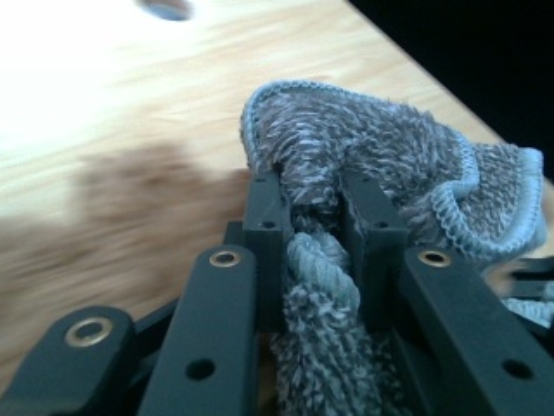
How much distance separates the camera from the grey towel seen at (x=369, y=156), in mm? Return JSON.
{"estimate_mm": 124}
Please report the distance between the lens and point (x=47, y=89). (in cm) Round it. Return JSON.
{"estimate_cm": 25}
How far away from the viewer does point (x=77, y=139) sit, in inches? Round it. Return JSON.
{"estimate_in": 9}
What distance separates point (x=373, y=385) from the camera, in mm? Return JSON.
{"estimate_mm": 75}
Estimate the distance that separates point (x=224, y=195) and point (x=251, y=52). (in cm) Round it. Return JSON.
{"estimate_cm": 17}
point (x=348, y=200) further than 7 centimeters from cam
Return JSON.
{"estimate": true}
